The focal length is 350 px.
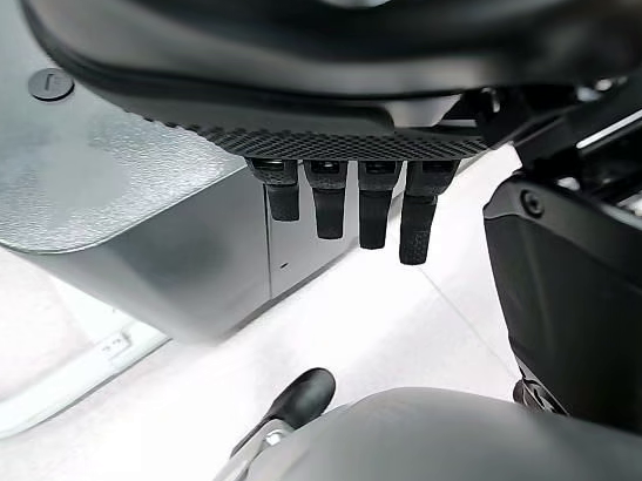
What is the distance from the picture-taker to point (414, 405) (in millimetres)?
104

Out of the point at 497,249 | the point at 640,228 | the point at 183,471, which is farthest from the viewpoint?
the point at 183,471

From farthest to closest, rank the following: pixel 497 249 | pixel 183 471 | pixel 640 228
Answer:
pixel 183 471, pixel 497 249, pixel 640 228

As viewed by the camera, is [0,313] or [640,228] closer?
[640,228]

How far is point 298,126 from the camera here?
2.61 inches

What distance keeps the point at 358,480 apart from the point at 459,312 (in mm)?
567

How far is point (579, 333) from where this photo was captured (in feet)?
0.201

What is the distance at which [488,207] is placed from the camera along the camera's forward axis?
0.232ft

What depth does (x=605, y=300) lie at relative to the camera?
0.053 metres

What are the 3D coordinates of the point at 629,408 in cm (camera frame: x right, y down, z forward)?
(5.6, 3.1, 5.9)

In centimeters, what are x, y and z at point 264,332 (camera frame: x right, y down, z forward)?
(-9.1, 15.1, 57.8)

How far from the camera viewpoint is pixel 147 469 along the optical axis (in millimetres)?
500

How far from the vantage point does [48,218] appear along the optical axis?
0.162 meters

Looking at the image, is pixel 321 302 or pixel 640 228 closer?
pixel 640 228

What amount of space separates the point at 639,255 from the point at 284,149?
0.074 m

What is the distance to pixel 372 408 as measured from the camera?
0.113 metres

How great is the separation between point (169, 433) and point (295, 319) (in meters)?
0.244

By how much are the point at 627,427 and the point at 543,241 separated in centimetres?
4.1

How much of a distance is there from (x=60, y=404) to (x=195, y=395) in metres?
0.183

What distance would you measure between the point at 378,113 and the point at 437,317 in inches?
23.45

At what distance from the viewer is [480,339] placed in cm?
59.1

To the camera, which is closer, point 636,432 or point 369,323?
point 636,432

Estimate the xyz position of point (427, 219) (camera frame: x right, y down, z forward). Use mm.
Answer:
(46, -9, 150)
